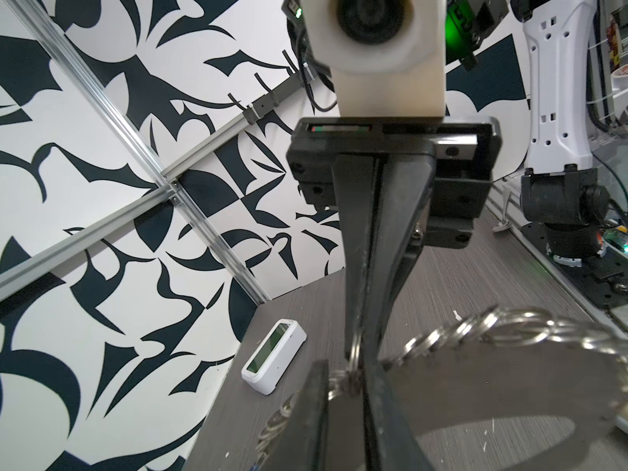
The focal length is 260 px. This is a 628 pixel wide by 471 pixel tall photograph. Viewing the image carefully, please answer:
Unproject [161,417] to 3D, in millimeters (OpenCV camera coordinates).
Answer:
(-295, 336, 574)

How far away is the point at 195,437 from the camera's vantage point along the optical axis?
1.984ft

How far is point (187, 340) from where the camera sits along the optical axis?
26.75 inches

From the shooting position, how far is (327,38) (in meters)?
0.083

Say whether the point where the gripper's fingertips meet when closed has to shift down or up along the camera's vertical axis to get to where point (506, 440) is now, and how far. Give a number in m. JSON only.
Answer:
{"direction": "down", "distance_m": 0.161}

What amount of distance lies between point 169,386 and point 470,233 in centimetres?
67.9

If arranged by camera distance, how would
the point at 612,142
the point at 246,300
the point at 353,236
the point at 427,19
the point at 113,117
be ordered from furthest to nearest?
1. the point at 246,300
2. the point at 113,117
3. the point at 612,142
4. the point at 353,236
5. the point at 427,19

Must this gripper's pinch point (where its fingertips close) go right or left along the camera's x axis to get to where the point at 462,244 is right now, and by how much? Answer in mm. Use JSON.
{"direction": "right", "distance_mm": 76}

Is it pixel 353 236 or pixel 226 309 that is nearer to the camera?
pixel 353 236

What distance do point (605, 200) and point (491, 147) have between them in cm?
33.9

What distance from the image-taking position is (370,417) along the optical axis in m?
0.072

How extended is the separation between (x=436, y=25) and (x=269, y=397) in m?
0.594

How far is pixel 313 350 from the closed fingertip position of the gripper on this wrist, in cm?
49.7

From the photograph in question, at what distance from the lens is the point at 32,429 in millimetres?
444

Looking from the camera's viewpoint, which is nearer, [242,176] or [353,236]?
[353,236]

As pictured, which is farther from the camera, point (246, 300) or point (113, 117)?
point (246, 300)

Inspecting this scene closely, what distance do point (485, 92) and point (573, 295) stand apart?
0.449m

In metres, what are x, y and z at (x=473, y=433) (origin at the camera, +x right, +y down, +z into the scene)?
(0.187, 0.215, 0.295)

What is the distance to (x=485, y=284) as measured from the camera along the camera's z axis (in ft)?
1.409

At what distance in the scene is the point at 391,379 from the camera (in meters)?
0.094

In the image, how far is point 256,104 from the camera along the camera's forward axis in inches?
24.57

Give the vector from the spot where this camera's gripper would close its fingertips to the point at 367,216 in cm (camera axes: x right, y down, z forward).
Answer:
(1.2, -5.5, 1.2)

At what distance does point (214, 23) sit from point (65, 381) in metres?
0.692

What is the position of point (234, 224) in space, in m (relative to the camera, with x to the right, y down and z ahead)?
(-0.232, -0.033, 0.828)

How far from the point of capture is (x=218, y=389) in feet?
2.263

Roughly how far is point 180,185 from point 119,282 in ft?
0.971

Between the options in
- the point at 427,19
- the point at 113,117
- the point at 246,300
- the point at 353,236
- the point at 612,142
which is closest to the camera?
the point at 427,19
